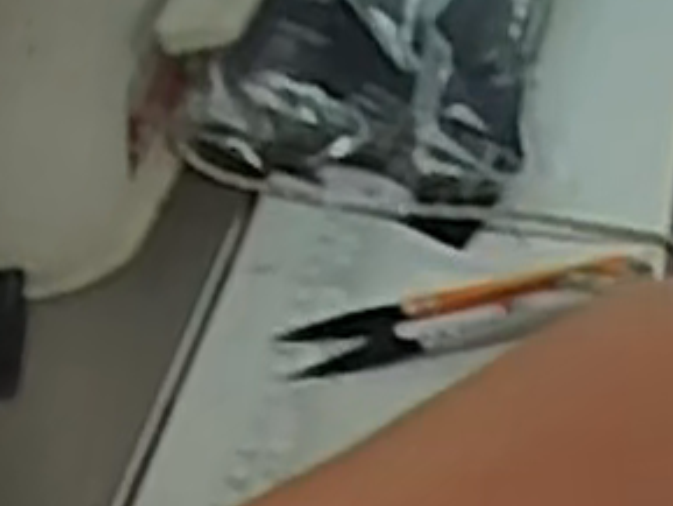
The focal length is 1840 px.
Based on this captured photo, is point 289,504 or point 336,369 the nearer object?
point 289,504

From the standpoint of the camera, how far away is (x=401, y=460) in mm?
412

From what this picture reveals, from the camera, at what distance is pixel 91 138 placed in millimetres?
498

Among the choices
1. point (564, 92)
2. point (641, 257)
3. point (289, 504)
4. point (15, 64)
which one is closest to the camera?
point (289, 504)

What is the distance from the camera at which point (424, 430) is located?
41.4cm

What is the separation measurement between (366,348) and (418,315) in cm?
1.8

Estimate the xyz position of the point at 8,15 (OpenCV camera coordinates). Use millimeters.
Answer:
(-83, -60, 458)

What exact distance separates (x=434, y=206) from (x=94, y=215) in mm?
97

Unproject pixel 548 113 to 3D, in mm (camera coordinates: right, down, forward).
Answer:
(65, -43, 576)

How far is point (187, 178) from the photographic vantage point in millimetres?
550

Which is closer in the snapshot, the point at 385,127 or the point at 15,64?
the point at 15,64

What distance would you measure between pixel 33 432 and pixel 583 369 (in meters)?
0.15

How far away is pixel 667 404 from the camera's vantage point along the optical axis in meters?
0.42

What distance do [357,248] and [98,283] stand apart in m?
0.07

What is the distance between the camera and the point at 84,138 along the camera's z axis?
497 mm

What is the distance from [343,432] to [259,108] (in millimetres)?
111

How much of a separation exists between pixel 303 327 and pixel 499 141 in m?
0.09

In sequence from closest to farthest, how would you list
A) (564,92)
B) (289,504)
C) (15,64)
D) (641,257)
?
1. (289,504)
2. (15,64)
3. (641,257)
4. (564,92)

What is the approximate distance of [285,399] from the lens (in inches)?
18.87

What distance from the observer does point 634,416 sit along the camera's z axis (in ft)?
1.38

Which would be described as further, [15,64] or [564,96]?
[564,96]

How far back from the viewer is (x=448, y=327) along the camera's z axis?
497mm

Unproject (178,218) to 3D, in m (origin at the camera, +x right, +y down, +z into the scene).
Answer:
(-0.047, -0.010, 0.551)
